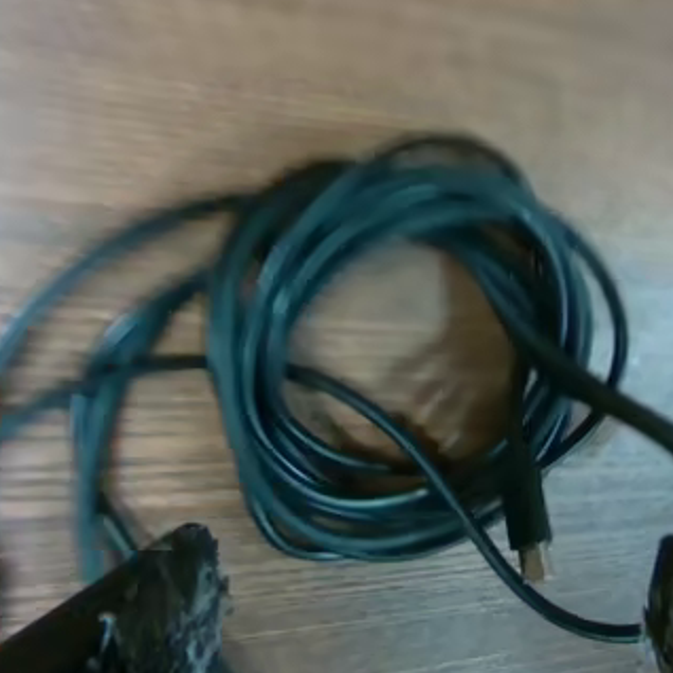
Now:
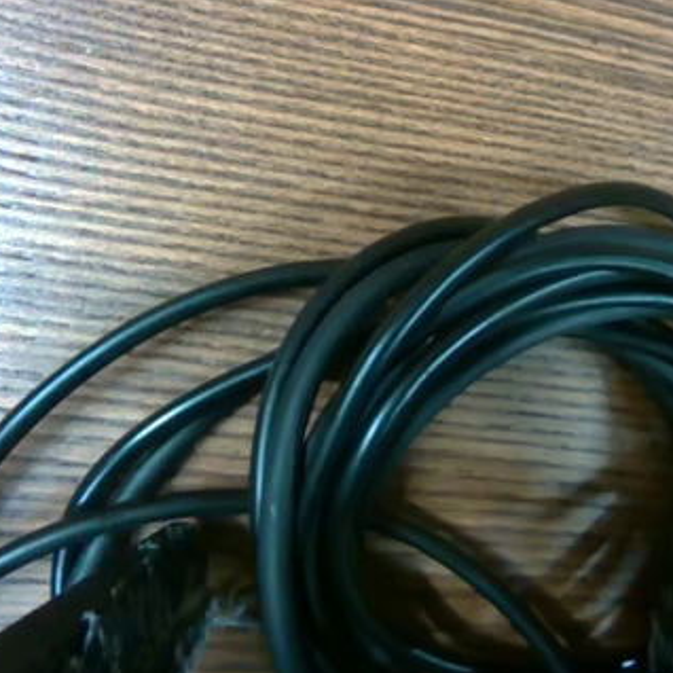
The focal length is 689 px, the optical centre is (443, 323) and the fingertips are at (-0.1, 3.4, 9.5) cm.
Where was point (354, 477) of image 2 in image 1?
[279, 328]
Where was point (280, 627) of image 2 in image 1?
[237, 429]
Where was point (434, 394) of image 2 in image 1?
[326, 274]
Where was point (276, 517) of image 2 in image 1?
[228, 356]
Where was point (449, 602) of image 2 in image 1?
[339, 430]
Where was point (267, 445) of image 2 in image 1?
[216, 308]
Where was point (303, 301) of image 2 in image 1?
[217, 221]
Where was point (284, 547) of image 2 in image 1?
[234, 377]
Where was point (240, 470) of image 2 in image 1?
[193, 346]
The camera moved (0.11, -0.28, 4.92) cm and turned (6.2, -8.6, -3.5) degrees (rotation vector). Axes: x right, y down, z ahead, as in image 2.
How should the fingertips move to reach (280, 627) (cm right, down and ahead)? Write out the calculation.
Same point in image 1: (237, 429)
Lens distortion: small
Without the rotation = (237, 429) rotated by (-6.2, 8.6, 3.5) degrees = (334, 492)
Parallax in y = 492 - 627 = -135 px
Pixels from centre = 492 - 323 = 169 px
Depth = (focal length · move down - pixels from centre · move ahead) / parallax = (689 · (-0.28) - 169 · 4.92) / (-135) = (-192.92 - 831.48) / (-135) = -1024.4 / (-135) = 7.6 cm
Right of the camera = (x - centre x) · depth / focal length = (280 - 443) · 7.6 / 689 = -1.8 cm
Down from the camera = (y - centre y) · depth / focal length = (627 - 323) · 7.6 / 689 = 3.4 cm
Offset = (right, down, depth) - fingertips = (-1.8, 3.4, 7.6) - (-0.1, 3.4, 9.5) = (-1.7, 0.0, -1.9) cm
Would closing now pinch that exact spot? yes
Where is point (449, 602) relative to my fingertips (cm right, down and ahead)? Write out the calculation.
Same point in image 1: (339, 430)
Lens distortion: small
Without the rotation = (339, 430) rotated by (-6.2, 8.6, 3.5) degrees = (433, 503)
Parallax in y = 503 - 602 = -99 px
Pixels from centre = 503 - 323 = 180 px
Depth = (focal length · move down - pixels from centre · move ahead) / parallax = (689 · (-0.28) - 180 · 4.92) / (-99) = (-192.92 - 885.6) / (-99) = -1078.52 / (-99) = 10.9 cm
Right of the camera = (x - centre x) · depth / focal length = (449 - 443) · 10.9 / 689 = 0.1 cm
Down from the camera = (y - centre y) · depth / focal length = (602 - 323) · 10.9 / 689 = 4.4 cm
Offset = (right, down, depth) - fingertips = (0.1, 4.4, 10.9) - (-0.1, 3.4, 9.5) = (0.2, 1.0, 1.4) cm
Would closing now pinch that exact spot? maybe
